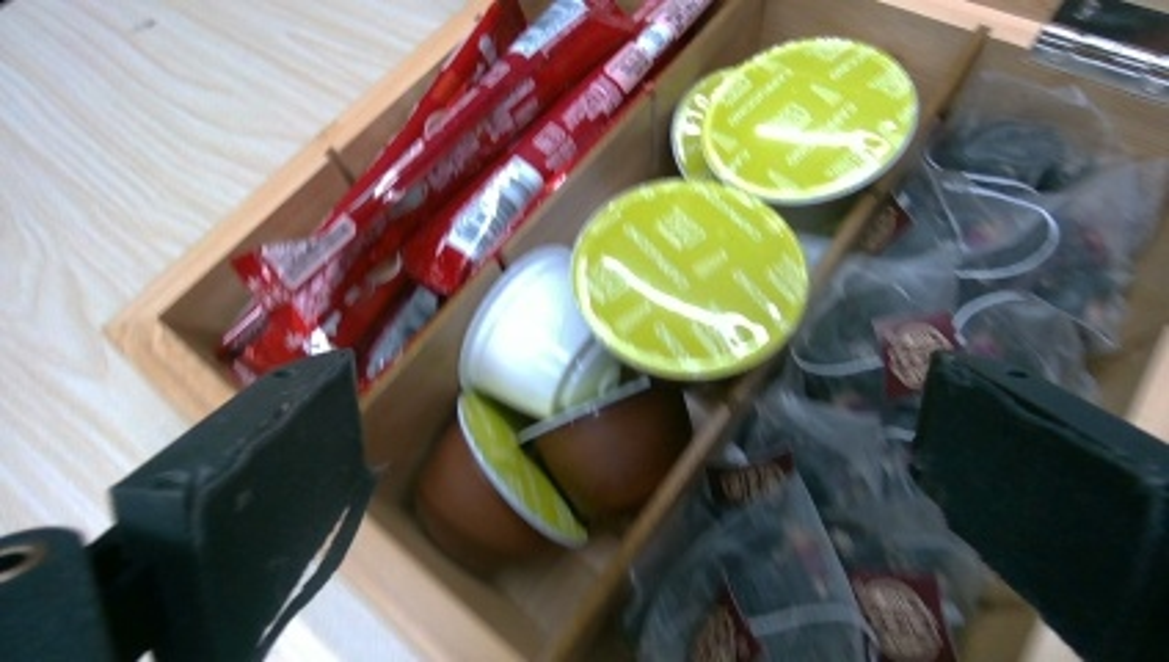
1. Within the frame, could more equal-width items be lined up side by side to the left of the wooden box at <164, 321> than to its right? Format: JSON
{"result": "no"}
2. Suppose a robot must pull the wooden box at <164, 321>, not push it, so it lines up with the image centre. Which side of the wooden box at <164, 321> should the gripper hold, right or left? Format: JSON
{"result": "right"}
